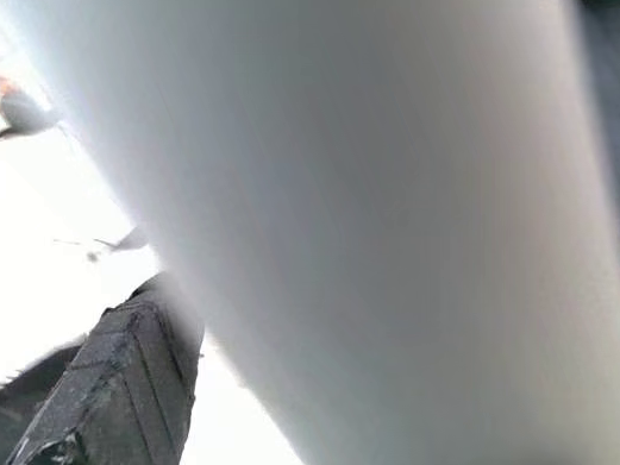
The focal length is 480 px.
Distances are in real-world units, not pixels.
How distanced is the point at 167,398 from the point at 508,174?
0.060 meters

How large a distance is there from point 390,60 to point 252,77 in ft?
0.038

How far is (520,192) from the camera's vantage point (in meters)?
0.046

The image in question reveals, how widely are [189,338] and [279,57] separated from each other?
58 mm

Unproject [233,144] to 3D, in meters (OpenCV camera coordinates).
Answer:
(-0.007, -0.008, 0.044)

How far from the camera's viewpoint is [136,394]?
6.9cm

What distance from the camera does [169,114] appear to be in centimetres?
4.8

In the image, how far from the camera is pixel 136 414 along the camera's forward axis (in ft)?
0.223

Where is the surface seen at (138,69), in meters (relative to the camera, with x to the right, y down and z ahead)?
(-0.016, -0.016, 0.046)

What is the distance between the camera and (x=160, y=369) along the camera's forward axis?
3.02 inches

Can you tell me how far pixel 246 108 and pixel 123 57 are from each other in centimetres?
1.4

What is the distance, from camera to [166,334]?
0.080 meters

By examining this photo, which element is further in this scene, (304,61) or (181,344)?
(181,344)

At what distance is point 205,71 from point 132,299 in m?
0.058

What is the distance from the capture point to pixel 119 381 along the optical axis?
65mm

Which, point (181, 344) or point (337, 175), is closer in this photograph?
point (337, 175)

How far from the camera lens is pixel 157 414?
0.239 feet

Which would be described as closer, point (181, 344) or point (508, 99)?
point (508, 99)

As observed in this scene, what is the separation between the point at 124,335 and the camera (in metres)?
0.071

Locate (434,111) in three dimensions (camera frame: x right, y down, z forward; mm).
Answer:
(11, -11, 41)
